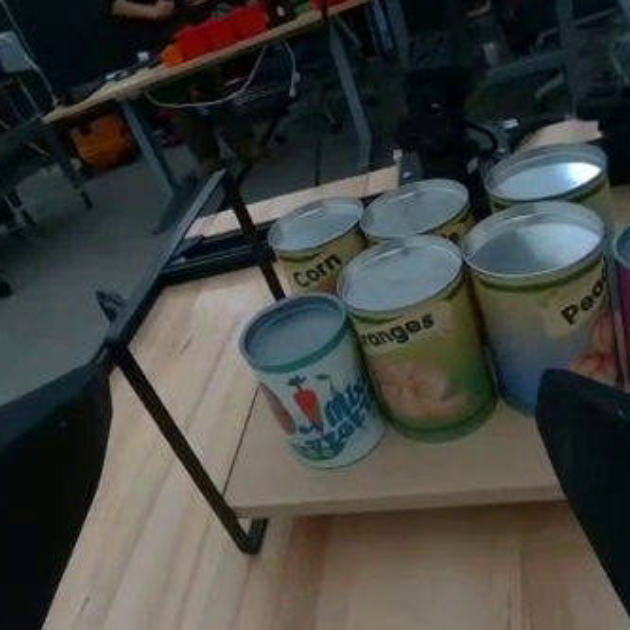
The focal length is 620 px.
(1) Work out how far the gripper fingertips are from the small tin at (299,349). In centimeters, please.
Solution: Roughly 22.8 centimetres.
(2) How far must I push the gripper forward so the fingertips line up with the grey lid at (407,269)? In centimeters, please.
Solution: Roughly 21.5 centimetres.
(3) How much left-right adjustment before the fingers are lined up with the grey lid at (407,269)? In centimeters, please.
Solution: 5.5 centimetres right.
